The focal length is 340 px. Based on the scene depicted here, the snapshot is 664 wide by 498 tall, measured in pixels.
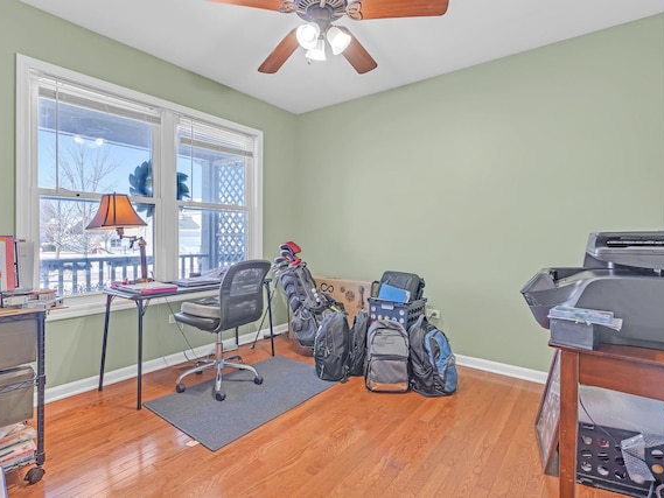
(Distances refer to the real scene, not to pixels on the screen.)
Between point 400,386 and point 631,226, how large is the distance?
6.46ft

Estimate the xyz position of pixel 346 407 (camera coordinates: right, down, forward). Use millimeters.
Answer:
(93, 1079, 2349)

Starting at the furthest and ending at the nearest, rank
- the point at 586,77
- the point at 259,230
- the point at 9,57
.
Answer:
1. the point at 259,230
2. the point at 586,77
3. the point at 9,57

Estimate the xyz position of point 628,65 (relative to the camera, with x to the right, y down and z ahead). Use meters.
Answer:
(2.06, -1.27, 2.45)

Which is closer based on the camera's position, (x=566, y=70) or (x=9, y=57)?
(x=9, y=57)

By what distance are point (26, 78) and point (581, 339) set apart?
3375mm

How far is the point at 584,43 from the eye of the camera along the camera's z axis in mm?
2593

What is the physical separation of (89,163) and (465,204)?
310cm

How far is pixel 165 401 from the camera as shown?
2375mm

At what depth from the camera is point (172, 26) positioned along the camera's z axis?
245cm

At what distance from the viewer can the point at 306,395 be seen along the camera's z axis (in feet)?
8.19

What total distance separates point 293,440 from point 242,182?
8.86ft

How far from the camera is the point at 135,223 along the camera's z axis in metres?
2.42

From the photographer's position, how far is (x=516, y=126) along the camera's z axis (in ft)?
9.41

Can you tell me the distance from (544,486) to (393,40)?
292 centimetres

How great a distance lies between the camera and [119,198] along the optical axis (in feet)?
7.93

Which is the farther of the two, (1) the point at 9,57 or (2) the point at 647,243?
(1) the point at 9,57

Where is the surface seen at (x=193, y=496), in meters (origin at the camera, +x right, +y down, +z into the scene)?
(-0.62, 1.10, 1.52)

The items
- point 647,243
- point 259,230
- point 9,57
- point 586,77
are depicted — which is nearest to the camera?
point 647,243

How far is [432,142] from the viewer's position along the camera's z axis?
10.8ft

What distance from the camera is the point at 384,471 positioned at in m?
1.72

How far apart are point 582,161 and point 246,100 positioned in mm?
3112

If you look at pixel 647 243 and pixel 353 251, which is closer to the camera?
pixel 647 243
